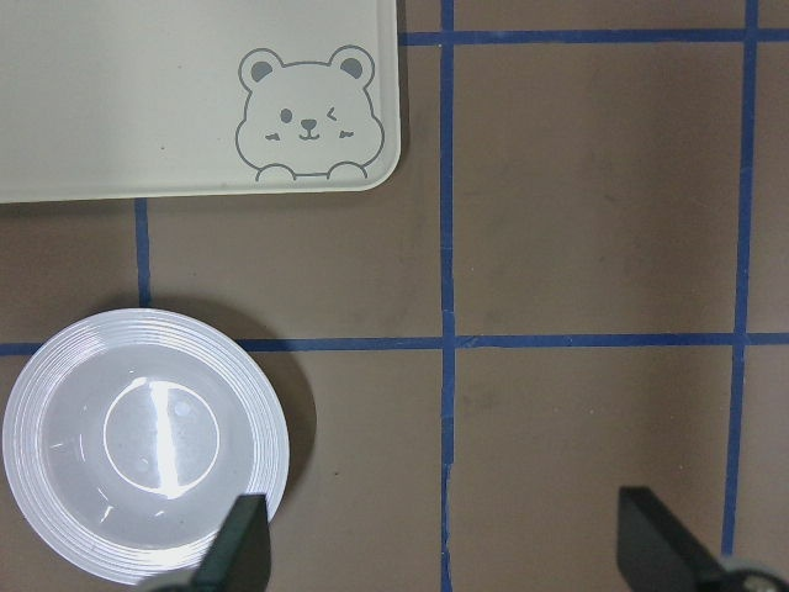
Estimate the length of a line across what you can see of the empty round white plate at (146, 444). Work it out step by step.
Physical size: about 22.1 cm
Edges: (23, 514), (257, 368)
Size in the image = sqrt((257 - 23)^2 + (514 - 368)^2) = 276 px
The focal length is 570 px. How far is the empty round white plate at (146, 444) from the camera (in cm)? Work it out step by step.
Depth = focal length * physical size / size in the image = 570 * 22.1 / 276 = 45.6 cm
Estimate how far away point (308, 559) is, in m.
0.48
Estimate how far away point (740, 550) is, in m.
0.48
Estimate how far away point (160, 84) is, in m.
0.44
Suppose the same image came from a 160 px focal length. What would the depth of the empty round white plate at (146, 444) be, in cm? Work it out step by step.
Depth = focal length * physical size / size in the image = 160 * 22.1 / 276 = 12.8 cm
